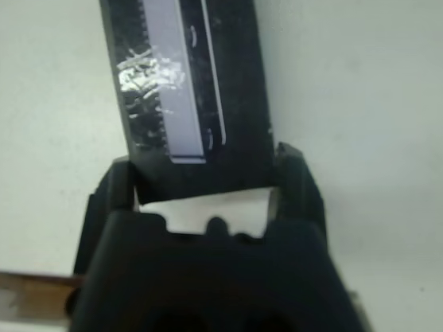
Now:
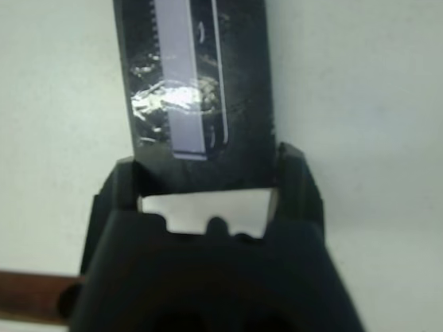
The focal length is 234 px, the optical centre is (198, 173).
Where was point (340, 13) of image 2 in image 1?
out of view
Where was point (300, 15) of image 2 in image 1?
out of view
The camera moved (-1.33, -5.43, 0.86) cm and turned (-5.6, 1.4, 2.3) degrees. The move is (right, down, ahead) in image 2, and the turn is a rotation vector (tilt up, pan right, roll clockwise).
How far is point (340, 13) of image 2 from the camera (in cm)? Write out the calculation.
Same point in image 1: out of view, so can't triangulate
Estimated depth ≈ 12.0 cm
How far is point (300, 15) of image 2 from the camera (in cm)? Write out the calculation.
Same point in image 1: out of view, so can't triangulate
Estimated depth ≈ 12.2 cm
